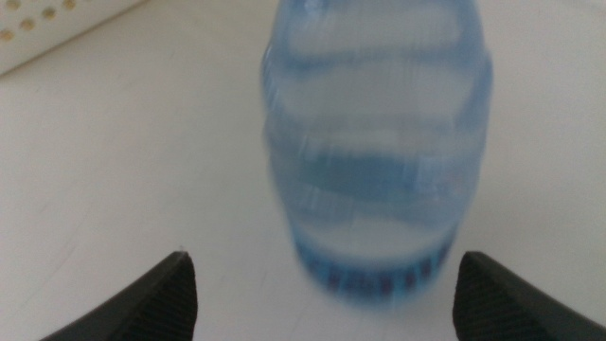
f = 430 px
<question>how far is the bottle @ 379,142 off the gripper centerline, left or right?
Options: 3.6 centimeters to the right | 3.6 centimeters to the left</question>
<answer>3.6 centimeters to the right</answer>
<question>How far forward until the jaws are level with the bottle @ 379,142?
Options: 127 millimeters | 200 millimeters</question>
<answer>127 millimeters</answer>
